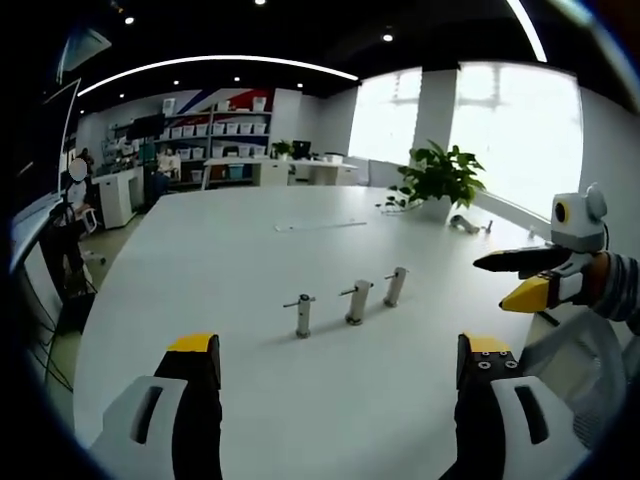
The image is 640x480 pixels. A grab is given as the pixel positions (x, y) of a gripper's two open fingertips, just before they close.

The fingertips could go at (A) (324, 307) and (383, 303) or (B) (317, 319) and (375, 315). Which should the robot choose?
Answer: A

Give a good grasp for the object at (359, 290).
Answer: [[326, 308], [380, 298]]

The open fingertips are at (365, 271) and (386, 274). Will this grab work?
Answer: No

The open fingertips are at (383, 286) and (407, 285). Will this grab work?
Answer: Yes

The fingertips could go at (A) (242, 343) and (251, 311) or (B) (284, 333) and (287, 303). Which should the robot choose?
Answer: B

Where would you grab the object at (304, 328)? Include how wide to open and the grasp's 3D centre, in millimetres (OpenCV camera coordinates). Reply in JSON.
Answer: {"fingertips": [[276, 318], [320, 315]], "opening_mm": 54, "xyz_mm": [-41, 86, 240]}

